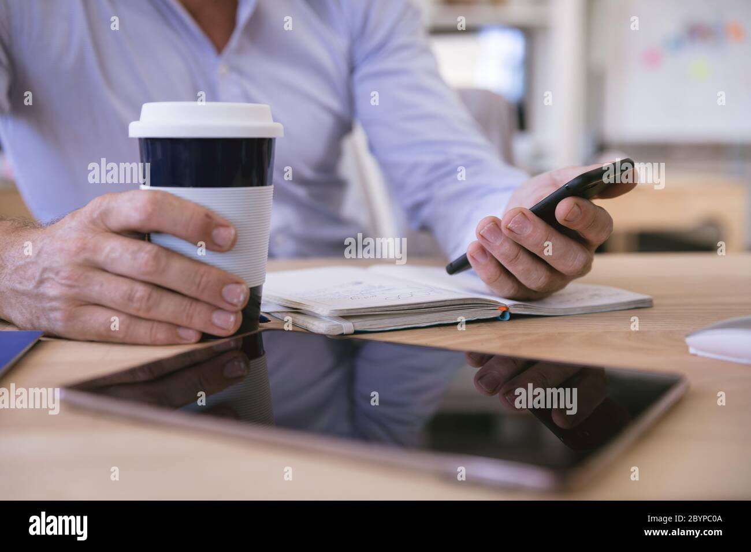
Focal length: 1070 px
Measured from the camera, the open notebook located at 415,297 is 72.3 cm away.
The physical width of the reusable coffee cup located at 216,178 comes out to 8.6 cm.
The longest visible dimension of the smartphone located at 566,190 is 13.7 cm.
